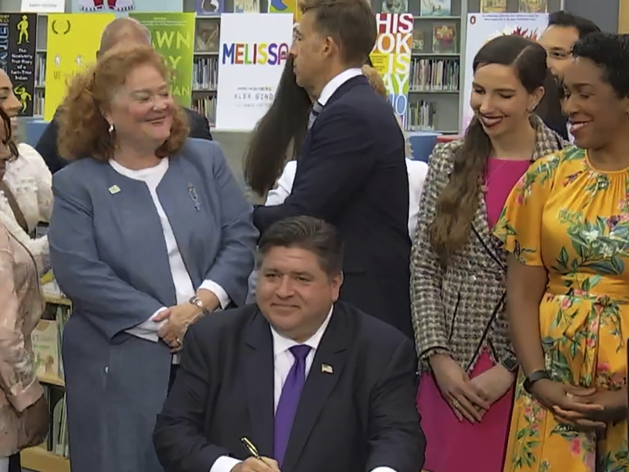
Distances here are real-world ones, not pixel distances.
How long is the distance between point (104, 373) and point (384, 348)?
78 centimetres

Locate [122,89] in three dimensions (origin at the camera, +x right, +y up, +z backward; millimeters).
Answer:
(-488, 371, -3132)

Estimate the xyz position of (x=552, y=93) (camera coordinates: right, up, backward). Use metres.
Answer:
(0.72, 0.43, -3.80)

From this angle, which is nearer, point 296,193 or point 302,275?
point 302,275

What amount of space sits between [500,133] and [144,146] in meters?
0.91

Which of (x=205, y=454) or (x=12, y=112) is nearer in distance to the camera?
(x=205, y=454)

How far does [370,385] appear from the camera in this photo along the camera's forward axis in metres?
2.68

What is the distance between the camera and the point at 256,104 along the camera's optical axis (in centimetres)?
600

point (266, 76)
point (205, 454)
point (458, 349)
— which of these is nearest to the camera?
point (205, 454)

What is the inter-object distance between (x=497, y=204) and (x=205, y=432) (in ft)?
3.04

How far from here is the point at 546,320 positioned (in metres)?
2.78

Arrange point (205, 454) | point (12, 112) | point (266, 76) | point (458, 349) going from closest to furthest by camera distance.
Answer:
point (205, 454) < point (458, 349) < point (12, 112) < point (266, 76)

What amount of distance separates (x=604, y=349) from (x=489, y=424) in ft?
1.34

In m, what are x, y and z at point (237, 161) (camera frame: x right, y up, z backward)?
(-0.34, 0.33, -5.49)

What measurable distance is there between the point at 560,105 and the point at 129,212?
1411 mm

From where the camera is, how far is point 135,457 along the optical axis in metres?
3.09

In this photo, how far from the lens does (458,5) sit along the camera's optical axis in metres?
12.8

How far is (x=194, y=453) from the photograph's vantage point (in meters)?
2.56

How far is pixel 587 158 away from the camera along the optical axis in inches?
110

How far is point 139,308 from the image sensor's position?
3030 millimetres

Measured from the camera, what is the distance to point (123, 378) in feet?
10.1

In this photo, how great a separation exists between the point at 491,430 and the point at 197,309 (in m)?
0.77
